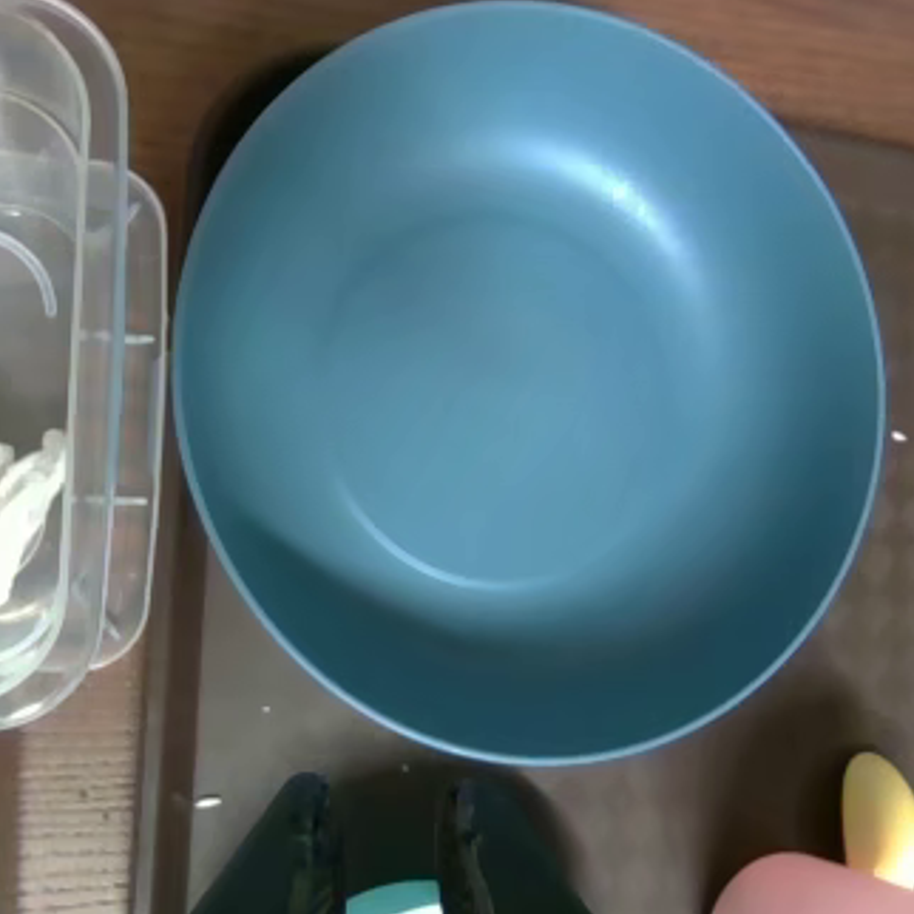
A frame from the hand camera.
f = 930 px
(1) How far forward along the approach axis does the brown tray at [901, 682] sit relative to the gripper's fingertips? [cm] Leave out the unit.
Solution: 19.3
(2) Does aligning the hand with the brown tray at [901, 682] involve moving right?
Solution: yes
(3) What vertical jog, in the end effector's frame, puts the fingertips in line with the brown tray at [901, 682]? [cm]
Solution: down by 13.1
